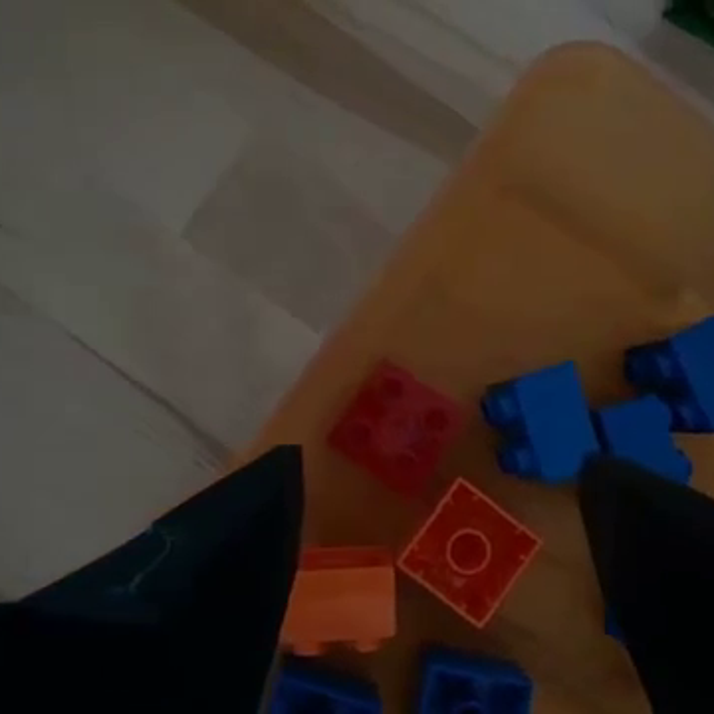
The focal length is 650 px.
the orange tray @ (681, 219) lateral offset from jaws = 7.9 cm right
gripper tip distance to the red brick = 8.2 cm
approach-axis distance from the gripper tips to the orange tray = 10.2 cm
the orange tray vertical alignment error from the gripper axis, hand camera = 2.7 cm up
